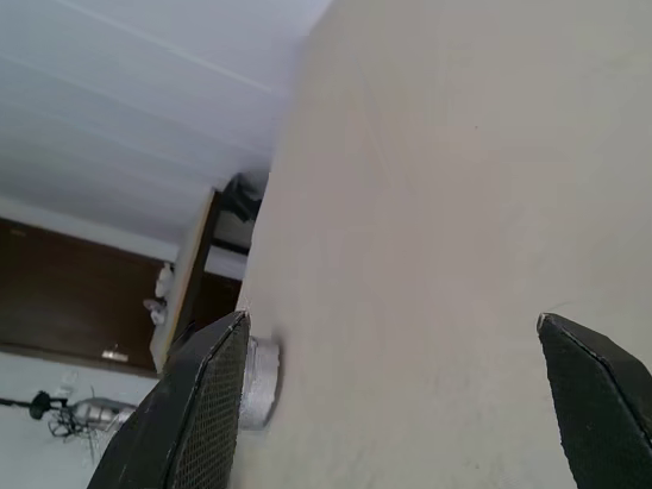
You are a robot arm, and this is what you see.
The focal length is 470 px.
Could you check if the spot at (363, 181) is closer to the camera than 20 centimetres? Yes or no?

No

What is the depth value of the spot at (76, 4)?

94 centimetres from the camera.

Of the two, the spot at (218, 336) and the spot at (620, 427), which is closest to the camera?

The closer one is the spot at (620, 427).

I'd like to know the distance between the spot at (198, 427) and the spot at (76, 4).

approx 110 centimetres

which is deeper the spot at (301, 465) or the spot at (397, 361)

The spot at (301, 465) is more distant.

